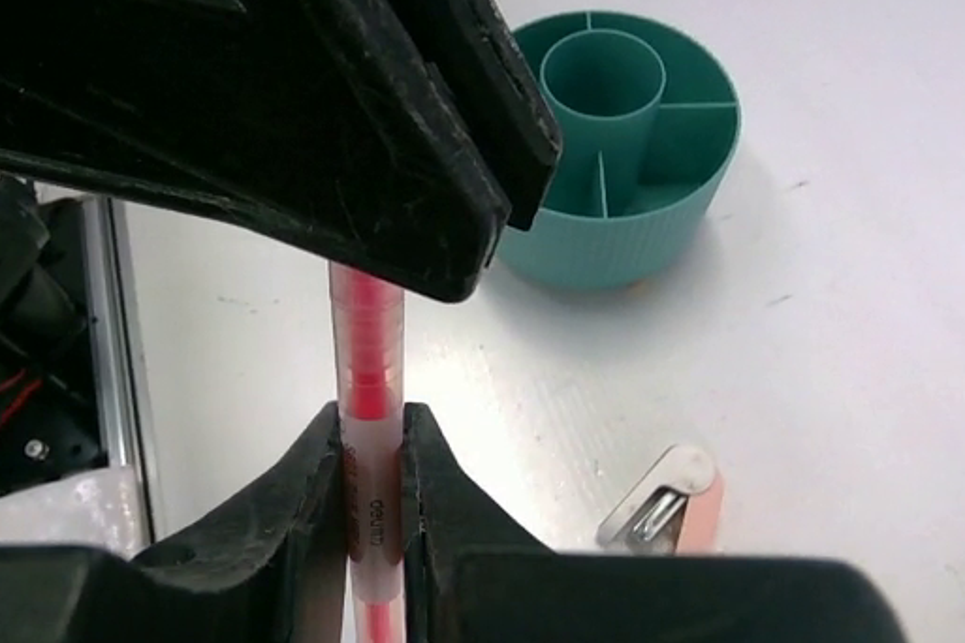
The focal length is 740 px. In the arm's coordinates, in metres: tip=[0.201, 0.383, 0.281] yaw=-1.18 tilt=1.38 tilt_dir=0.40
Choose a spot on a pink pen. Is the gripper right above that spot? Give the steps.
Pink pen: pixel (365, 303)
Going straight down, the gripper lands at: (376, 420)
Error right in the picture ≈ 0.004 m
Error up in the picture ≈ -0.002 m
Picture right, in the arm's axes = (cos(yaw), sin(yaw)) = (cos(-1.18), sin(-1.18)) = (0.381, -0.925)
Picture up, in the arm's axes = (-sin(yaw), cos(yaw)) = (0.925, 0.381)
Move = error right × picture right + error up × picture up = 0.004 × (0.381, -0.925) + (-0.002) × (0.925, 0.381) = (0.000, -0.004) m
New position = tip + move = (0.201, 0.383) + (0.000, -0.004) = (0.201, 0.379) m
Length of the move = √(0.000² + (-0.004)²) = 0.004 m
Lined up (within 0.02 m)? 0.004 < 0.02, so yes
